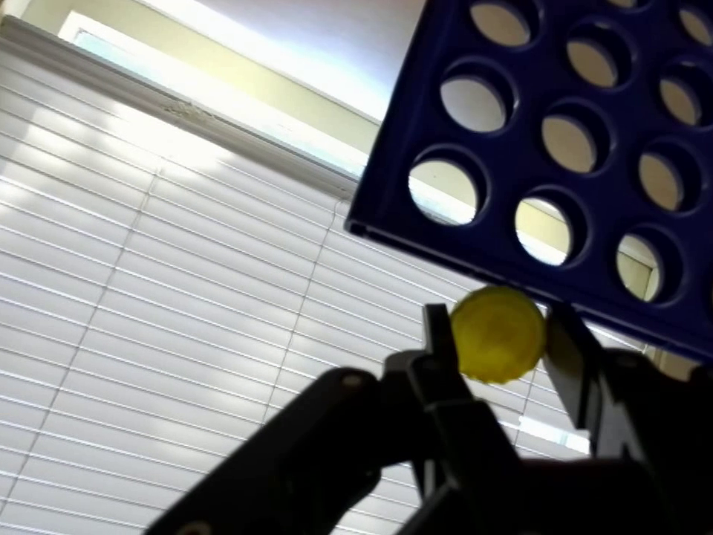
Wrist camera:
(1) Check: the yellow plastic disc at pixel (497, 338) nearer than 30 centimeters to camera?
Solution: yes
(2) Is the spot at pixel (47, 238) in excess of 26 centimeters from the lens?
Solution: yes
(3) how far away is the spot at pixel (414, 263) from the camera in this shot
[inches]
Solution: 26.6 inches
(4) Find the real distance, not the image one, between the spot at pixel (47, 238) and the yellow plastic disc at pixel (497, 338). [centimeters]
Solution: 53.9 centimeters
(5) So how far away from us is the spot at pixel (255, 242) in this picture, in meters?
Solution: 0.620 meters
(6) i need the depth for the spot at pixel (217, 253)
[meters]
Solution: 0.607 meters
